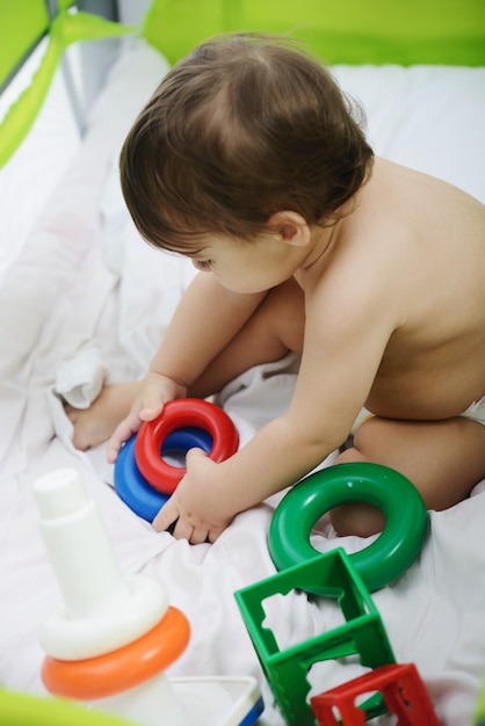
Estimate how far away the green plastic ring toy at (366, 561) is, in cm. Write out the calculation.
Opposite edges: (268, 528), (427, 528)
Physical size ~ 16.0 cm
Size in the image = 427 - 268 = 159 px
Focal length ~ 850 px
Distance = focal length * physical size / size in the image = 850 * 16.0 / 159 = 85.5 cm
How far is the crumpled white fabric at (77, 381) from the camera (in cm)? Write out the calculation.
Opposite edges: (84, 346), (84, 409)
Physical size ~ 8.1 cm
Size in the image = 409 - 346 = 63 px
Distance = focal length * physical size / size in the image = 850 * 8.1 / 63 = 109.3 cm
